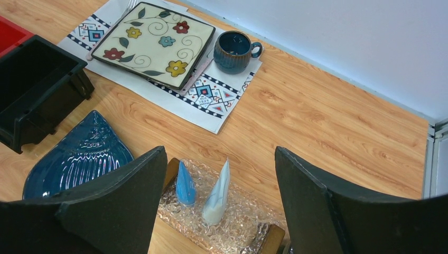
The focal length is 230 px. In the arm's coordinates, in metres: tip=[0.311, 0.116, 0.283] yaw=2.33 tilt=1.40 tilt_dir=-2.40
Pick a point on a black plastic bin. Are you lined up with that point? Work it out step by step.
Black plastic bin: at (48, 94)
Spot straight below the gripper: (198, 215)
Error right in the image ≈ -0.253 m
Error up in the image ≈ 0.165 m
Image right, in the arm's axes = (cos(yaw), sin(yaw)) = (cos(2.33), sin(2.33)) = (-0.688, 0.725)
Image up, in the arm's axes = (-sin(yaw), cos(yaw)) = (-0.725, -0.688)
Move = error right × image right + error up × image up = -0.253 × (-0.688, 0.725) + 0.165 × (-0.725, -0.688) = (0.054, -0.297) m
New position = tip + move = (0.311, 0.116) + (0.054, -0.297) = (0.365, -0.181) m
Distance to move = √(0.054² + (-0.297)²) = 0.302 m
Lined up (within 0.02 m)? 0.302 ≥ 0.02, so no
